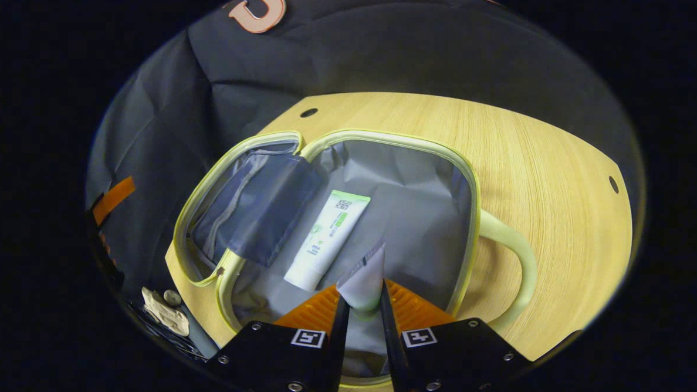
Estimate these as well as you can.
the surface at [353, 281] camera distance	10 cm.
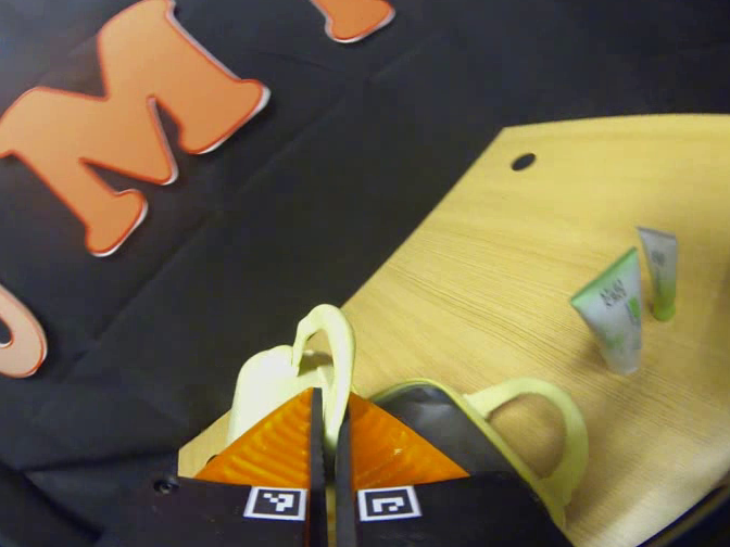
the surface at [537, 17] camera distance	39 cm.
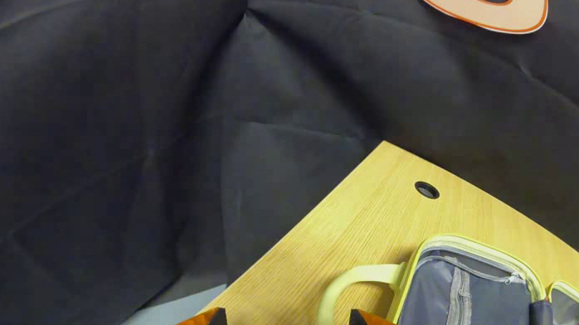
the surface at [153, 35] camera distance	39 cm.
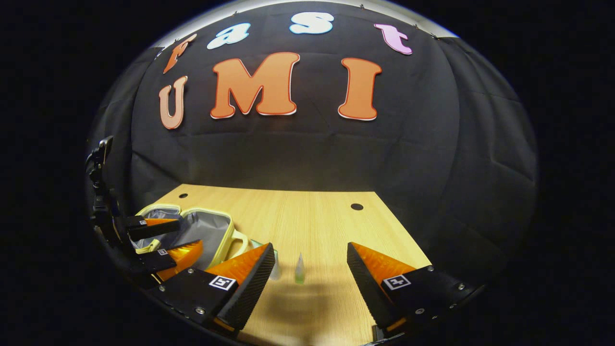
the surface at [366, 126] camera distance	51 cm.
